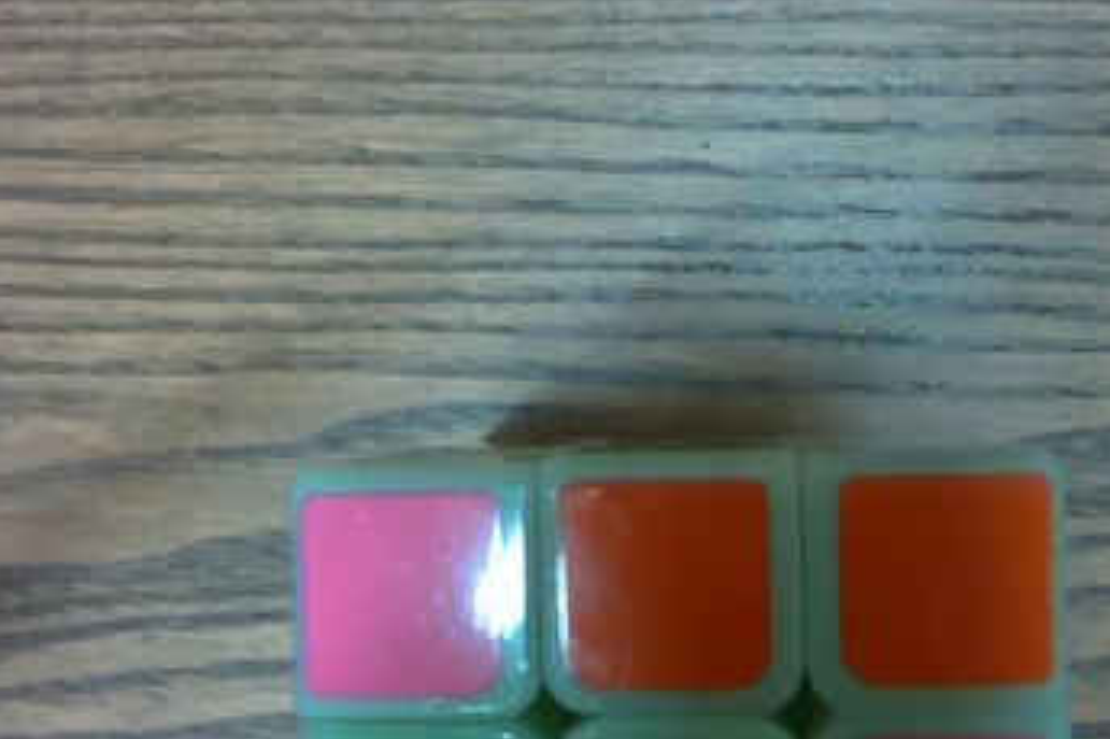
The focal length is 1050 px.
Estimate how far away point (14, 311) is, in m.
0.134
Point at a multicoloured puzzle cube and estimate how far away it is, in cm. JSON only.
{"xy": [679, 666], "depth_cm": 7.3}
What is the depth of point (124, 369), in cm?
13.3
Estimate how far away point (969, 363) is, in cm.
12.7
